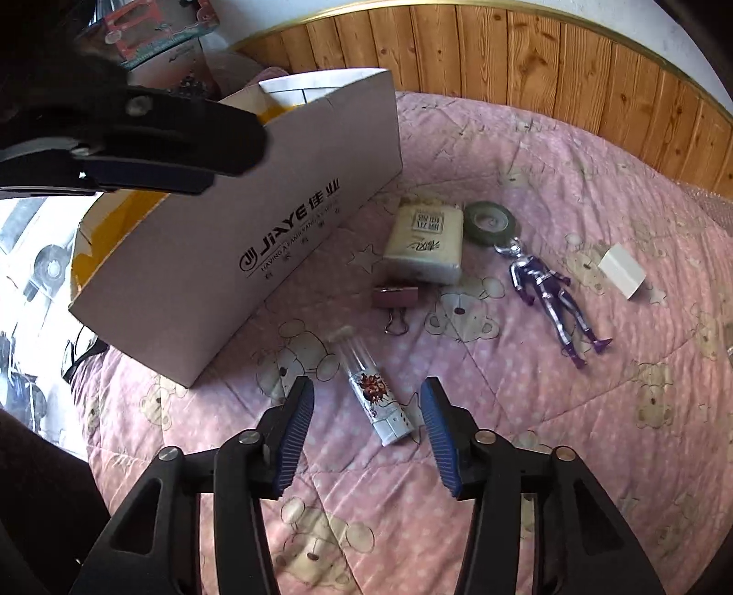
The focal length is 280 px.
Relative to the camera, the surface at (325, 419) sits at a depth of 16.2 centimeters.
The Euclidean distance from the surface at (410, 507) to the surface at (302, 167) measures 23.1 centimeters.
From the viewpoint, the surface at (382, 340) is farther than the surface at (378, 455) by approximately 3.8 centimeters.
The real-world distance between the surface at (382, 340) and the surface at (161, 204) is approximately 15.9 centimeters.
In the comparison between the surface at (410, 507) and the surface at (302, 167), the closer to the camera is the surface at (410, 507).
